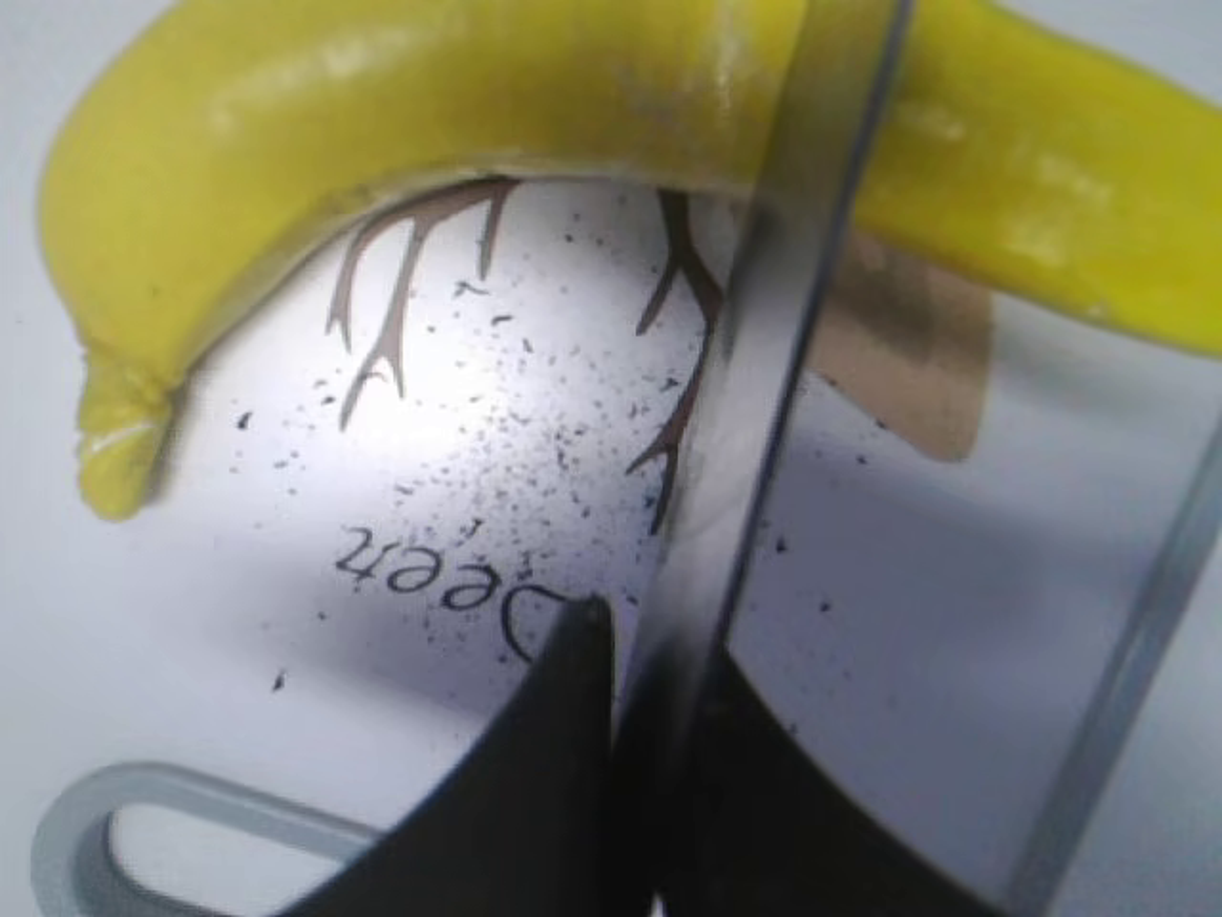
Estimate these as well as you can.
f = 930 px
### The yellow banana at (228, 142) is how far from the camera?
approximately 11.8 centimetres

